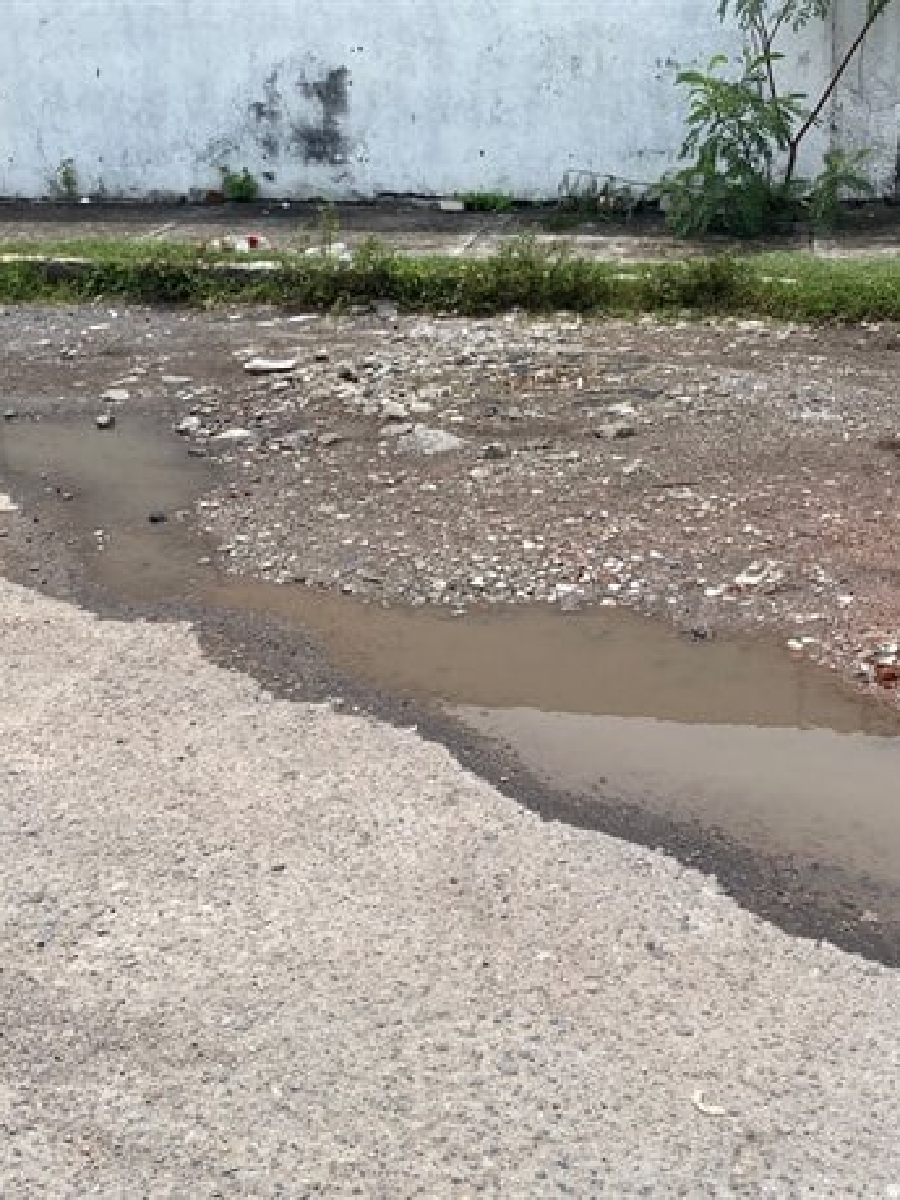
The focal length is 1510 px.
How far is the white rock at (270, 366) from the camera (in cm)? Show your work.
Edges: (241, 366), (298, 366)
Physical span ≈ 26.5 cm
Apparent span = 298 - 241 = 57 px
Distance = focal length * physical span / apparent span = 1510 * 26.5 / 57 = 702.0 cm
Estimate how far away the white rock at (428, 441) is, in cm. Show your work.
Edges: (401, 433), (461, 449)
Physical span ≈ 24.5 cm
Apparent span = sqrt((461 - 401)^2 + (449 - 433)^2) = 62 px
Distance = focal length * physical span / apparent span = 1510 * 24.5 / 62 = 596.7 cm
